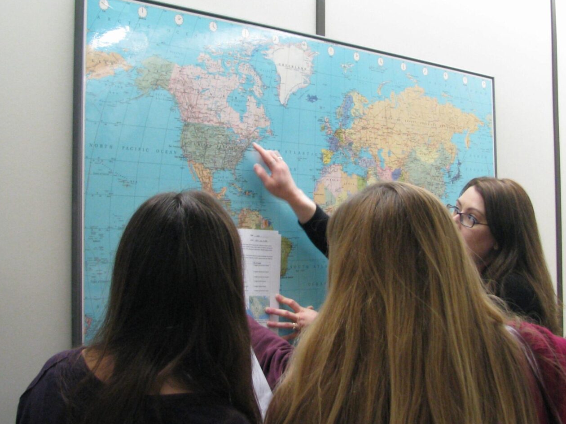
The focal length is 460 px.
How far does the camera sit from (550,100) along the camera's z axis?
223 centimetres

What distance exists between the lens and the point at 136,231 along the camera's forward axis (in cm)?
74

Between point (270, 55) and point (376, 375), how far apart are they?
1073 mm

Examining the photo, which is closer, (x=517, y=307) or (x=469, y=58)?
(x=517, y=307)

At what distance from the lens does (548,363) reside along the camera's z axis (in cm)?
82

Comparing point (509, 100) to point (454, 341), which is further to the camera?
point (509, 100)

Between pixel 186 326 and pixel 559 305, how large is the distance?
1956 mm

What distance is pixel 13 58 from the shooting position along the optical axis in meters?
1.18

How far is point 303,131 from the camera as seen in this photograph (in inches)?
59.4

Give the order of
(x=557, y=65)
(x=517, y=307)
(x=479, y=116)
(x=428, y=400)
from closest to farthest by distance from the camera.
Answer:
1. (x=428, y=400)
2. (x=517, y=307)
3. (x=479, y=116)
4. (x=557, y=65)

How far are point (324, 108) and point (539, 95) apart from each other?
4.21 ft

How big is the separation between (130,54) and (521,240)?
129 centimetres

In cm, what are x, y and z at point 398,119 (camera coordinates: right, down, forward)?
(43, -34, 171)

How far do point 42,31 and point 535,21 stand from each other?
214cm

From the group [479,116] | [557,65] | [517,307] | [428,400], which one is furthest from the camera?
[557,65]

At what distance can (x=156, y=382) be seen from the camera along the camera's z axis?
0.65 metres

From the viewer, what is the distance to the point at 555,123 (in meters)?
2.22

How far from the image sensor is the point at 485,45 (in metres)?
2.04

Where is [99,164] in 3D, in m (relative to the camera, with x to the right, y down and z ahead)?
(-0.48, -0.12, 1.20)

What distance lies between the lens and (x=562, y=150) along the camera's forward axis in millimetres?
2249

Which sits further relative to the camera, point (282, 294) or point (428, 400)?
point (282, 294)

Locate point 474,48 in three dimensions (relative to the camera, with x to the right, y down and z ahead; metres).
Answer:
(0.84, -0.72, 2.01)

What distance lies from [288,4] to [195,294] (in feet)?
3.98
